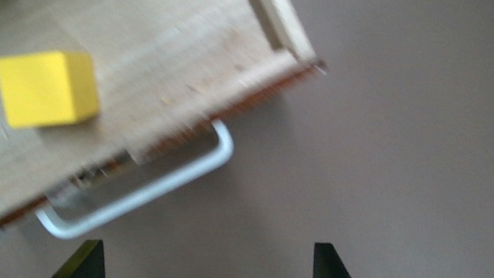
To line up with the small yellow cube at pixel 47,88, the gripper must shift left.
Pointing the TCP at the small yellow cube at pixel 47,88 means moving it in the image up.
The side offset from the fingertips to the white handle at pixel 62,228 works out to 12.9 centimetres left.
